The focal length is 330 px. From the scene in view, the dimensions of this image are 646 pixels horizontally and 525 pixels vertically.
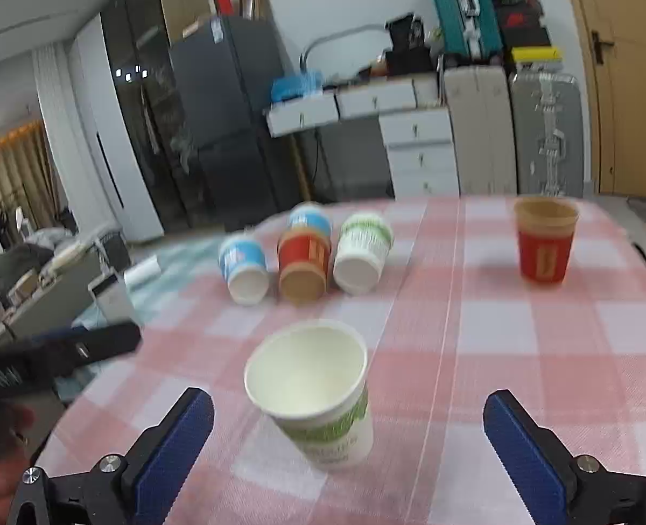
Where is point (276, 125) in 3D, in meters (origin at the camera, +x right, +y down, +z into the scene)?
(-0.269, -0.779, 1.746)

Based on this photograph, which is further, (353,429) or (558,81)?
(558,81)

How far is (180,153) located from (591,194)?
289.2 cm

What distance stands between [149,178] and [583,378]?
2.956m

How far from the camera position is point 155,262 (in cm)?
91.5

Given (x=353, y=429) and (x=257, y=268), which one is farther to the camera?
(x=257, y=268)

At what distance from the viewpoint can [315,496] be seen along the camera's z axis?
0.580ft

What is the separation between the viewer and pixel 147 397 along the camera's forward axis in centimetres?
30.8

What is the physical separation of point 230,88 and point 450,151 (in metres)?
1.295

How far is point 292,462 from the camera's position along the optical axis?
20.6 cm

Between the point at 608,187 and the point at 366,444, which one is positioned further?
the point at 608,187

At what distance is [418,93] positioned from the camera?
143.1 centimetres

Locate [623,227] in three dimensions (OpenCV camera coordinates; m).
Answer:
(1.540, -0.248, 1.179)

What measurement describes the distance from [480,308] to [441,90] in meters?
1.487

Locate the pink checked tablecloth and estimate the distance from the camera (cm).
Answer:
(495, 340), 25.8 cm

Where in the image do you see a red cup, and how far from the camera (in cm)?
(546, 243), 26.7 cm

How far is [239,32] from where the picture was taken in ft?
5.353

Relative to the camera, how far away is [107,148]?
2.437 m

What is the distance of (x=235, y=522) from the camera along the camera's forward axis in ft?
0.552
